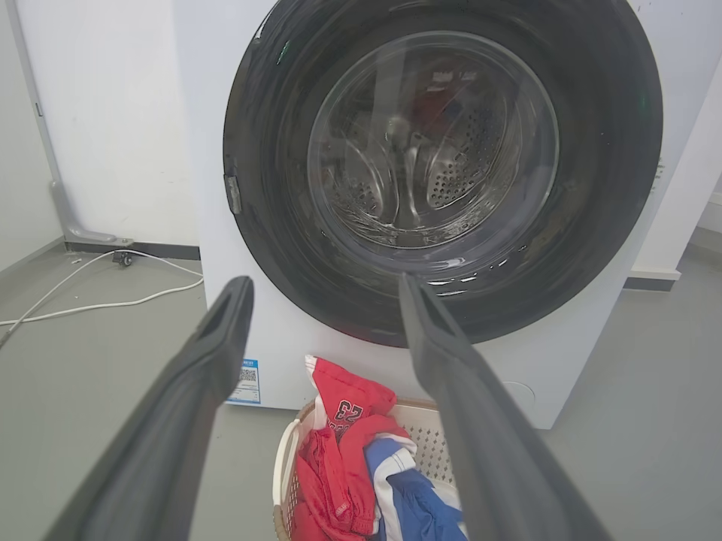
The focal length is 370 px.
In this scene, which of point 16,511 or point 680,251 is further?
point 680,251

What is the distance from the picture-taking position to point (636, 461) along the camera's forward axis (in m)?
0.68

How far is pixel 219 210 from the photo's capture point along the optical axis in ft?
1.59

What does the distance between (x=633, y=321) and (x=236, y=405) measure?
1.07m

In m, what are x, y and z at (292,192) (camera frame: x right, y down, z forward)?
(-0.088, -0.098, 0.463)

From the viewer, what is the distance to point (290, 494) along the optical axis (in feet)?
1.51

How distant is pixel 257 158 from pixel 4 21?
101.0 cm

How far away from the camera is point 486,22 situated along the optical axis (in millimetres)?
367

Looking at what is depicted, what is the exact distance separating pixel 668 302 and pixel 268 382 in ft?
4.03

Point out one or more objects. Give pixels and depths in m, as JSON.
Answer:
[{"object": "door", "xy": [271, 188], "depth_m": 0.448}]

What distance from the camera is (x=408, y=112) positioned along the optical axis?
1.501 feet

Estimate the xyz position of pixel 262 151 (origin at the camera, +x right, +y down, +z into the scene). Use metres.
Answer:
(-0.116, -0.139, 0.424)

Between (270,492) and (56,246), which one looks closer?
(270,492)

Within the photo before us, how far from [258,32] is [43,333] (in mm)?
913

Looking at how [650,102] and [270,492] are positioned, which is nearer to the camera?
[650,102]

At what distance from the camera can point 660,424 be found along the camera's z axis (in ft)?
2.47

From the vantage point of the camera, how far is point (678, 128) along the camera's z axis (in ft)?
1.40

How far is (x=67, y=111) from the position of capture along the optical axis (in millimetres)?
977
